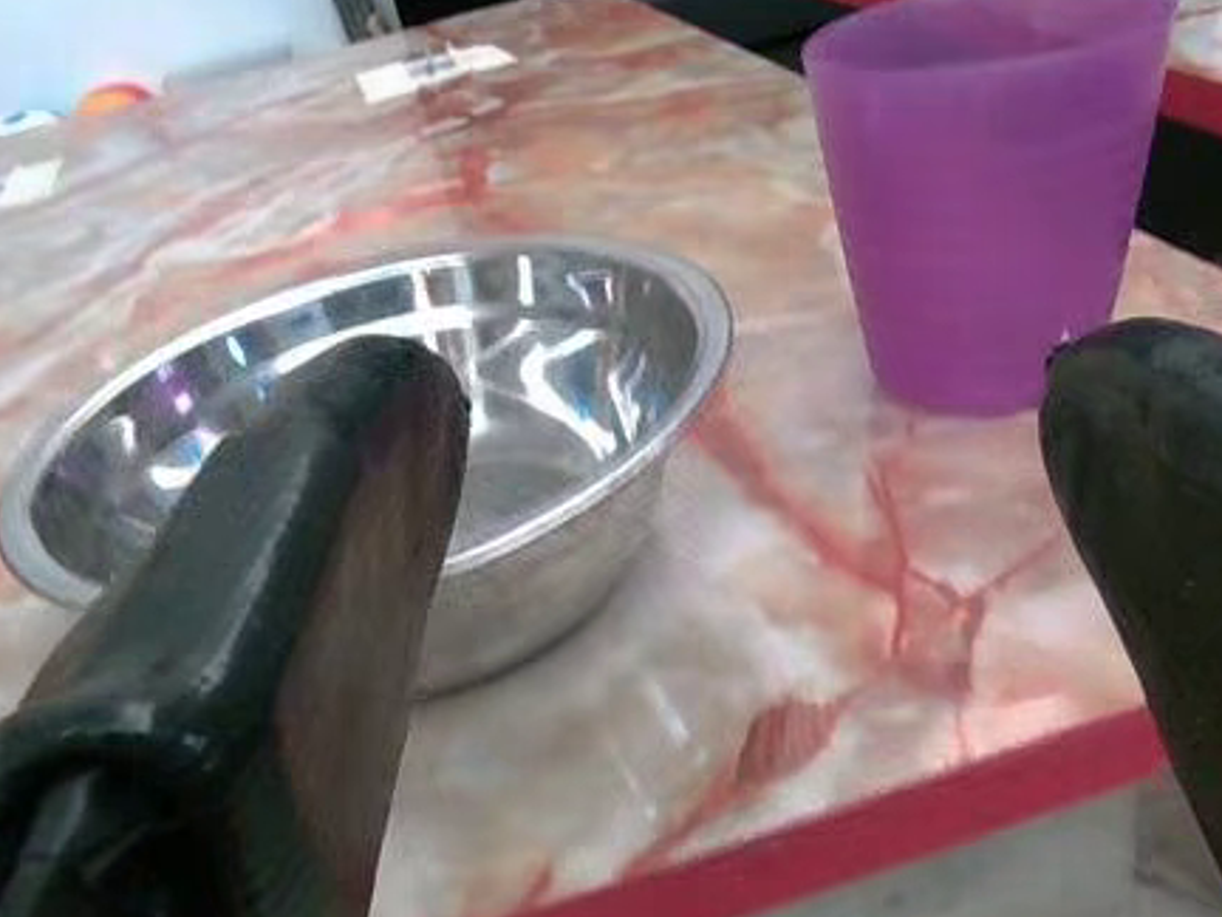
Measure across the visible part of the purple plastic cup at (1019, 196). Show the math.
Real span ≈ 6.8 cm
Endpoints: (833, 196), (1138, 196)
Span in the image = 1138 - 833 = 305 px
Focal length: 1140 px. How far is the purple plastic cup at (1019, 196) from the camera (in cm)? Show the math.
Distance from the camera = focal length · real span / span in the image = 1140 · 6.8 / 305 = 25.4 cm
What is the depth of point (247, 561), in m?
0.06
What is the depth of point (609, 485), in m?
0.21
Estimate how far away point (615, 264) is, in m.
0.28
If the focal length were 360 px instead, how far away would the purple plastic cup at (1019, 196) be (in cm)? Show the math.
Distance from the camera = focal length · real span / span in the image = 360 · 6.8 / 305 = 8.0 cm
